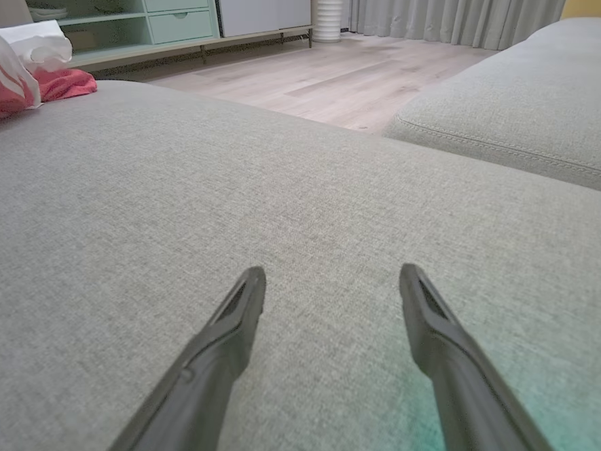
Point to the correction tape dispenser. I can't answer that: there isn't a correction tape dispenser in the photo.
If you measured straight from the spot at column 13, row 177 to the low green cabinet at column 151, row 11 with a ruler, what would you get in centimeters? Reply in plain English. approx 211.8 cm
